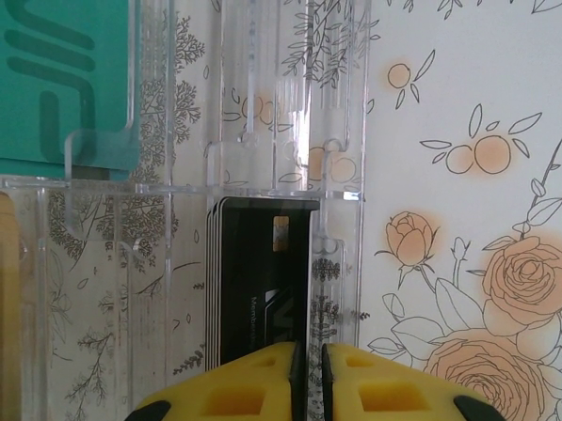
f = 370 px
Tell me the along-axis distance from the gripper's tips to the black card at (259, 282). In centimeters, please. Still 2.0 cm.
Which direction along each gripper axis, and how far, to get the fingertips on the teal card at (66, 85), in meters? Go 0.064 m left, 0.064 m up and 0.032 m forward.
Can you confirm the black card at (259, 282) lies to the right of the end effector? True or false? False
